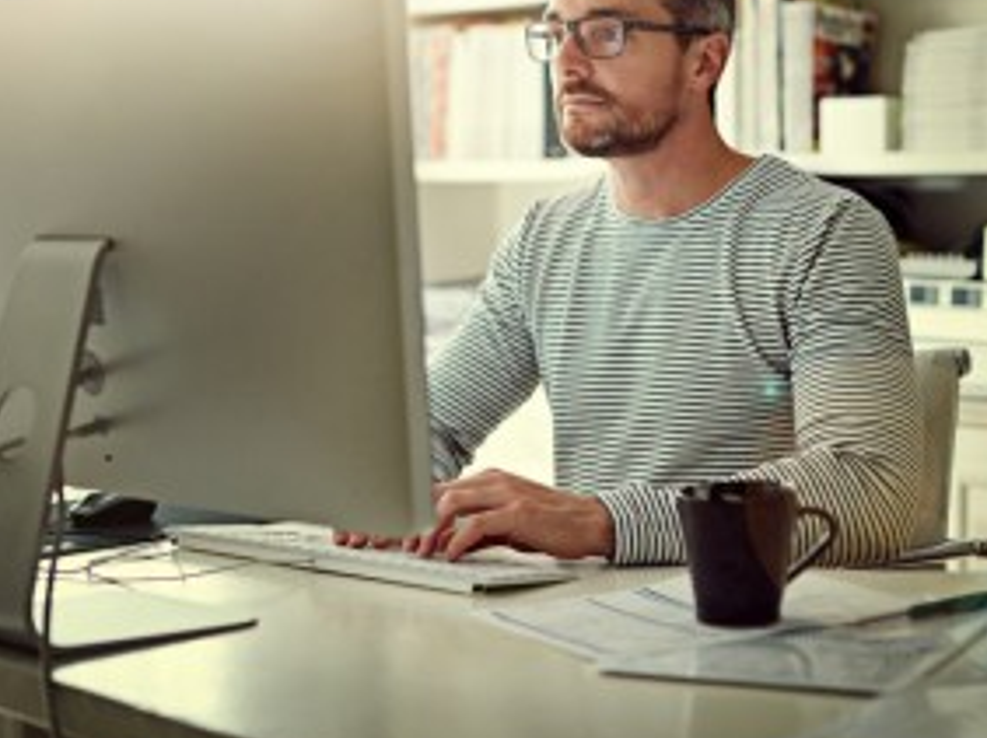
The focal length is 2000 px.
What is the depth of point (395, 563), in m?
1.624
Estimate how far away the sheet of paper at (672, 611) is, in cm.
140.5
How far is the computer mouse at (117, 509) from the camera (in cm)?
182.4
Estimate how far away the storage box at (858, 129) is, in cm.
357.0
